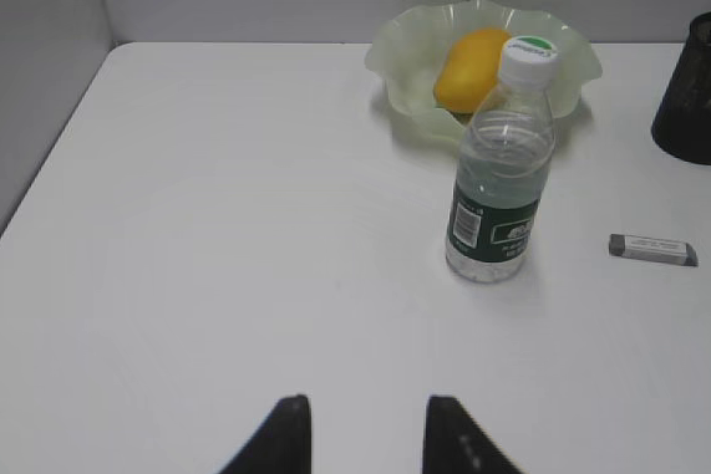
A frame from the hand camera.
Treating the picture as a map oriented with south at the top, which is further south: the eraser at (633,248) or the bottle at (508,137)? The bottle
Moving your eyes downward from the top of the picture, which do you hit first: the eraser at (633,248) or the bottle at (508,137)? The bottle
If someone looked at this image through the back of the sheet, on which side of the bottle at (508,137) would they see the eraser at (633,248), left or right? Left
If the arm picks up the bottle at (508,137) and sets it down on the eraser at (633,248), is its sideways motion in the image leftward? No
